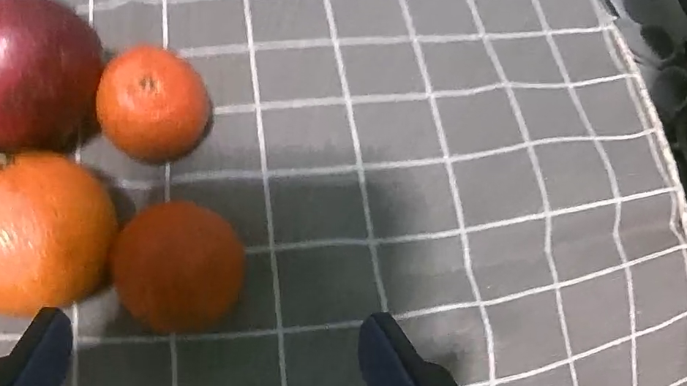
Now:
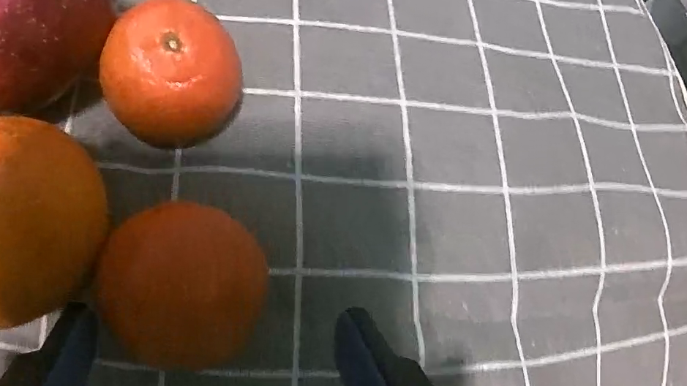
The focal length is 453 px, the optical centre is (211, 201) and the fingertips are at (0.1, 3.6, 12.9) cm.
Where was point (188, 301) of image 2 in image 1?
[182, 283]
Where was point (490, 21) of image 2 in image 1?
[424, 15]
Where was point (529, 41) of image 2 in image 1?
[463, 26]
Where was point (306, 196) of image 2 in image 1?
[272, 188]
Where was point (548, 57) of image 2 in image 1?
[479, 37]
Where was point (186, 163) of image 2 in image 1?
[173, 174]
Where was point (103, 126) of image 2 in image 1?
[105, 153]
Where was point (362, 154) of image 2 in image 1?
[317, 148]
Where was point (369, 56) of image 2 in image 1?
[316, 65]
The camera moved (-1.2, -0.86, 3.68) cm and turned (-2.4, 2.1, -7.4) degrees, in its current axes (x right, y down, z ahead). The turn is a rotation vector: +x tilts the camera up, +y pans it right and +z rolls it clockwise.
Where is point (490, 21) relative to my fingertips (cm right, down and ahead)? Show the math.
Same point in image 1: (424, 15)
Lens distortion: too large to triangulate
Depth ≈ 16.0 cm
Right of the camera ≈ 12.3 cm
Down from the camera ≈ -7.9 cm
Offset = (right, down, depth) - fingertips = (12.3, -7.9, 16.0) - (0.1, 3.6, 12.9) = (12.2, -11.5, 3.1) cm
Would the fingertips close on that exact spot? no
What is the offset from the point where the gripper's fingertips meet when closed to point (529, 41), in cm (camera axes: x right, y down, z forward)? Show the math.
Same point in image 1: (463, 26)
Lens distortion: too large to triangulate
Depth ≈ 15.6 cm
Right of the camera ≈ 14.2 cm
Down from the camera ≈ -7.1 cm
Offset = (right, down, depth) - fingertips = (14.2, -7.1, 15.6) - (0.1, 3.6, 12.9) = (14.1, -10.7, 2.7) cm
Would the fingertips close on that exact spot? no
